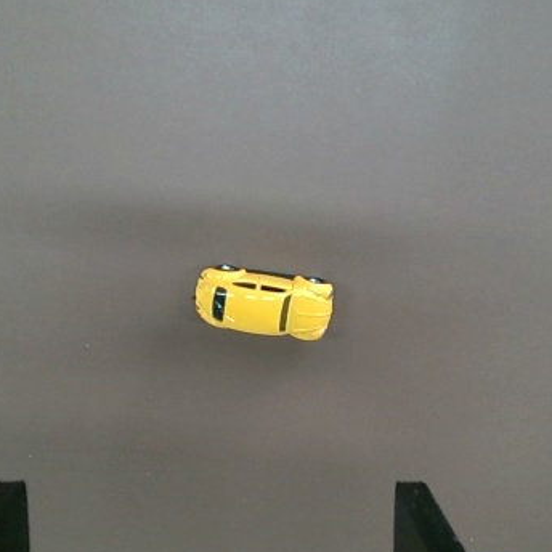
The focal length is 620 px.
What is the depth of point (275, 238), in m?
0.485
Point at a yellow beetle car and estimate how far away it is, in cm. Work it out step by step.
Position in the image: (235, 299)
Opposite edges: (196, 293), (331, 311)
Apparent size = √((331 - 196)² + (311 - 293)²) = 136 px
Real size ≈ 10.4 cm
Depth = focal length × real size / apparent size = 620 × 10.4 / 136 = 47.4 cm
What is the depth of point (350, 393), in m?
0.512
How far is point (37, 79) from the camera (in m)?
0.462
